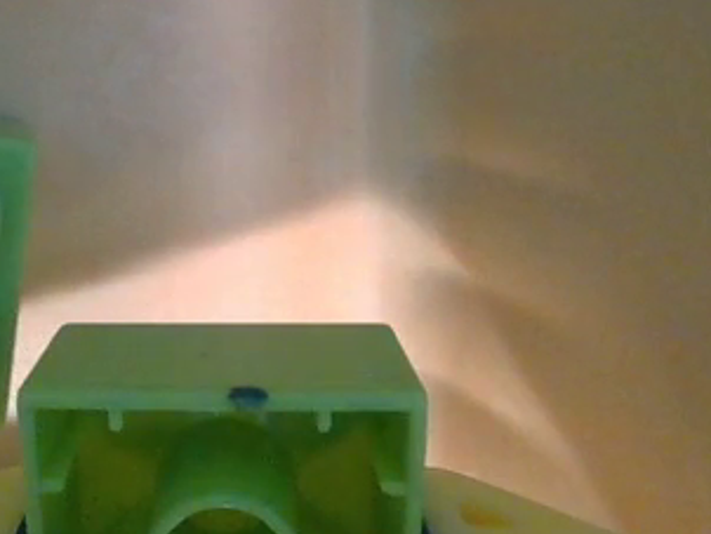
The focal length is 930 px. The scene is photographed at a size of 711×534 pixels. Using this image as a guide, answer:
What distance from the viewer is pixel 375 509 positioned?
89 mm

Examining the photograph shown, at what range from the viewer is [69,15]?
4.08 inches

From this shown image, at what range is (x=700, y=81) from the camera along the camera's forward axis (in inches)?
3.41

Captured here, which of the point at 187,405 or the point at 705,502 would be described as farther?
the point at 705,502

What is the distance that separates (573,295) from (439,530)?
3.5 cm

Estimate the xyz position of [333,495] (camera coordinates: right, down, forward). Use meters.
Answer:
(-0.002, 0.021, 0.090)

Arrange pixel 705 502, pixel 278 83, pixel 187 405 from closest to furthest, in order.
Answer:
pixel 187 405, pixel 705 502, pixel 278 83

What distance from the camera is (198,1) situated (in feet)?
0.36

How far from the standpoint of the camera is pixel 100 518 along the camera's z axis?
3.43 inches

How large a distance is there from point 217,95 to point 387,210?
2.8cm

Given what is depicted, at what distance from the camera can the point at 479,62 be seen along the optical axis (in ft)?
0.37

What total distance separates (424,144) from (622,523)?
4.9 cm

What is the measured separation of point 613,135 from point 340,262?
0.137 feet

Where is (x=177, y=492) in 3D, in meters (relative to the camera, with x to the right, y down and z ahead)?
(-0.015, 0.019, 0.077)

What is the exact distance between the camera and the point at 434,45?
0.380 ft

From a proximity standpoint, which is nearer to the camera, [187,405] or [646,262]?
[187,405]

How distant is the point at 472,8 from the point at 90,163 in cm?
5.0

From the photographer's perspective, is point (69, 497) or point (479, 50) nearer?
point (69, 497)

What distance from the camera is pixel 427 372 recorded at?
12.9cm

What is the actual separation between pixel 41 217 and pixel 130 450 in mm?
37

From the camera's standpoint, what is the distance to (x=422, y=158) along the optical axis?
0.12 m

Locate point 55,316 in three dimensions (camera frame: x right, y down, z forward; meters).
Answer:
(-0.038, 0.006, 0.114)

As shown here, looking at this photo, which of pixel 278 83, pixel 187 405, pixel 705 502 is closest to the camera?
pixel 187 405
